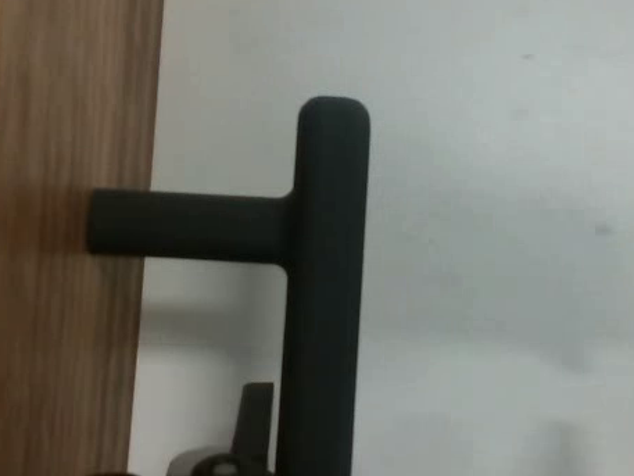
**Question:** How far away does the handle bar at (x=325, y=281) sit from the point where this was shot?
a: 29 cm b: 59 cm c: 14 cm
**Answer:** c

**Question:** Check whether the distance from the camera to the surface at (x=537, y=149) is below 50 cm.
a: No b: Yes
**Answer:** b

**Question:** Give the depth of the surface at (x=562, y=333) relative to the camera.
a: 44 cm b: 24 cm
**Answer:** b

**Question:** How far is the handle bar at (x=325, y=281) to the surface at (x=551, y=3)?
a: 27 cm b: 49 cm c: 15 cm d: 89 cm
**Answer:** c

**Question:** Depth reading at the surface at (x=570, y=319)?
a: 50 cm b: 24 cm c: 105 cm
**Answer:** b

